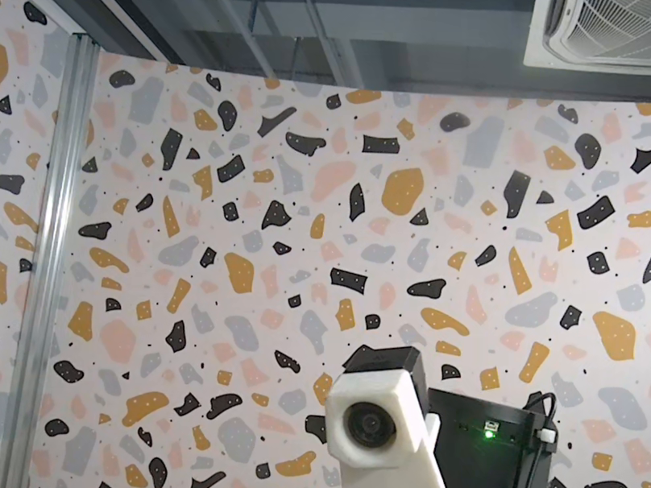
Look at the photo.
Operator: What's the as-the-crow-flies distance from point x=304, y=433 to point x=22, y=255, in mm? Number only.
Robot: 473
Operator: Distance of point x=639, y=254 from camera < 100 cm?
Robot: yes
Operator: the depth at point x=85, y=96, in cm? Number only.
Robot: 87.5
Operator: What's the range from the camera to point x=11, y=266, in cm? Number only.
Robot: 77.3
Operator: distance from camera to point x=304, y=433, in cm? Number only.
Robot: 71.0
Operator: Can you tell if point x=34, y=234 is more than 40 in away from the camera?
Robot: no
